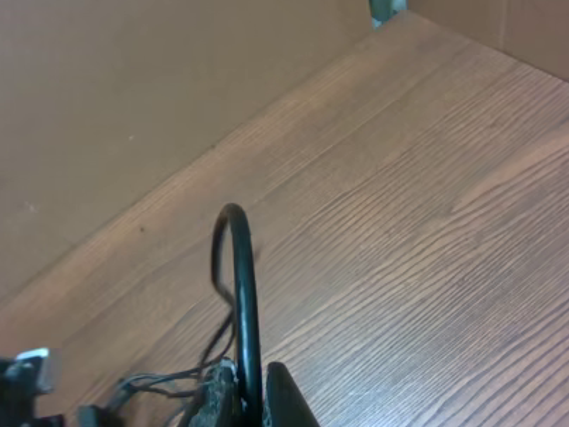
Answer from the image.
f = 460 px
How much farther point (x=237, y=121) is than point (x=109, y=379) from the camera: 7.7 inches.
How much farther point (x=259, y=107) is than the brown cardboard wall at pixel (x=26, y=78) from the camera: 9.3 inches.
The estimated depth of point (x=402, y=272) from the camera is 22.5 inches.
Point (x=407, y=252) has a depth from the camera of 23.0 inches.
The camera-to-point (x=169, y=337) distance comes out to 24.5 inches.
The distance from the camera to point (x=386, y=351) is 20.7 inches.
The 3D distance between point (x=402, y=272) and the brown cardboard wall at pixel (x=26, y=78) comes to 21.5 inches.
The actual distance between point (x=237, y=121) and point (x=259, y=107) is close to 1.9 inches.
